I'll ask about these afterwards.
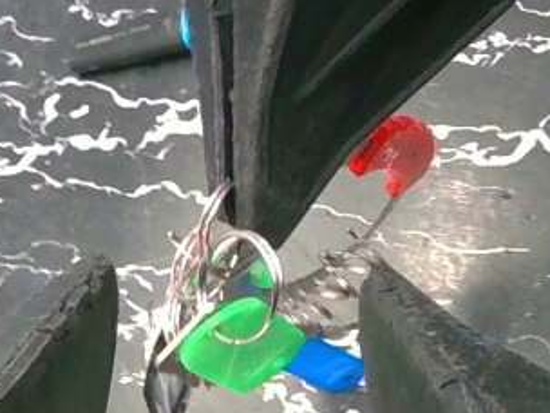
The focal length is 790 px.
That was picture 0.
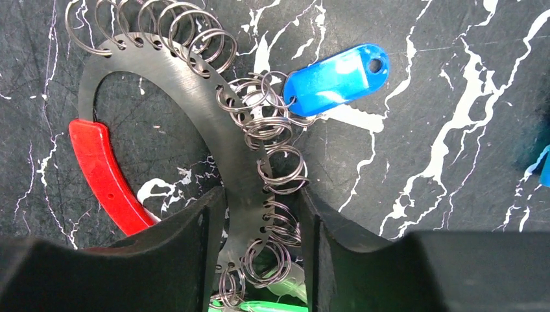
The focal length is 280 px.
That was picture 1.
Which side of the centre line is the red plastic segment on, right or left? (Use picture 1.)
left
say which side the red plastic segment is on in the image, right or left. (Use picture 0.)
right
